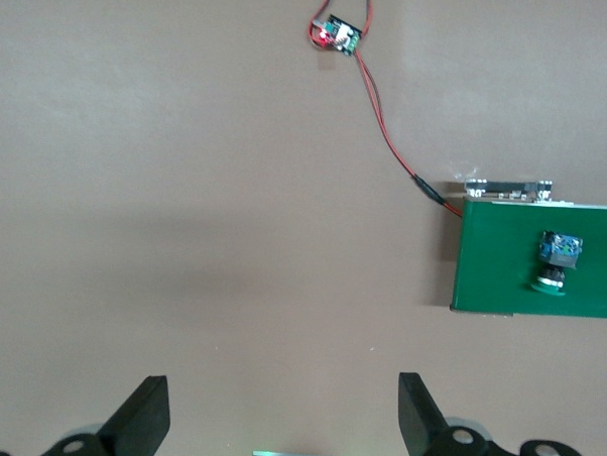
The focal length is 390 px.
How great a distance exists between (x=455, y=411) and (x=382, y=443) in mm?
134

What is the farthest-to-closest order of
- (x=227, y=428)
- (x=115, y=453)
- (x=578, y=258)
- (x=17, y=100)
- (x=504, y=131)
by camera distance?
(x=227, y=428) > (x=17, y=100) > (x=504, y=131) > (x=578, y=258) > (x=115, y=453)

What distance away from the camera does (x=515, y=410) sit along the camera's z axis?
620mm

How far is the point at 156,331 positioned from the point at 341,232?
0.340 m

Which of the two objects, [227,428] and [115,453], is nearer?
[115,453]

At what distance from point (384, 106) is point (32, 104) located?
1.665 feet

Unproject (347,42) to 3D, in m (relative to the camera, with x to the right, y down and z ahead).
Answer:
(0.058, -0.245, 0.520)

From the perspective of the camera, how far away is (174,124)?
0.567 metres

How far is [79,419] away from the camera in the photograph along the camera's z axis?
2.230 ft

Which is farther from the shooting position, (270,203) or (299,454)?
(299,454)

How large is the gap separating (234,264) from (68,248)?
0.266 m

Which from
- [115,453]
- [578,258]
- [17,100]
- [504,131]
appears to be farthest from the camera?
[17,100]

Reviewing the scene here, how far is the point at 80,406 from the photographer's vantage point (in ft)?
2.211

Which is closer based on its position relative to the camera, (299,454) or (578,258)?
(578,258)

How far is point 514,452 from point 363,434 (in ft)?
0.835

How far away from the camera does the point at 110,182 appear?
0.590 m

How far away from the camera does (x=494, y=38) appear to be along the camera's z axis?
0.514 metres

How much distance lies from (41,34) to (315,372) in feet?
2.098

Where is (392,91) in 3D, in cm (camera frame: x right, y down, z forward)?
(12.3, -18.8, 53.7)

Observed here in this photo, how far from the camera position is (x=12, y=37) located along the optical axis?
557mm

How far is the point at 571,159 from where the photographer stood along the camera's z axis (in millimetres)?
537

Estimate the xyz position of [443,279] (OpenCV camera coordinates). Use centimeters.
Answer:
(21.1, 7.9, 58.5)

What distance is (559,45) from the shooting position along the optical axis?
510 mm
